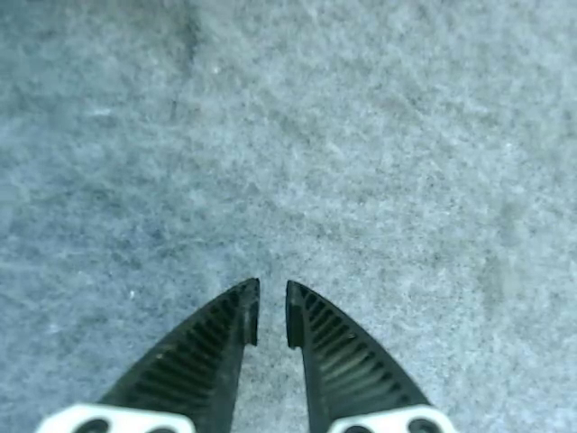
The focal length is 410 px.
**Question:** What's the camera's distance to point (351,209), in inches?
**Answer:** 5.3 inches

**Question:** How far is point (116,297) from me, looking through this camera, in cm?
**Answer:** 12.0 centimetres

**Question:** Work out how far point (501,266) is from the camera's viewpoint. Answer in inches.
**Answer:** 5.7 inches

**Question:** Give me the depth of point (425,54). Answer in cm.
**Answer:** 14.4 centimetres

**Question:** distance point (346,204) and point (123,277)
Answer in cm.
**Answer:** 7.3 centimetres

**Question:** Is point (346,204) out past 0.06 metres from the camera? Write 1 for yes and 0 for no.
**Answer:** 1

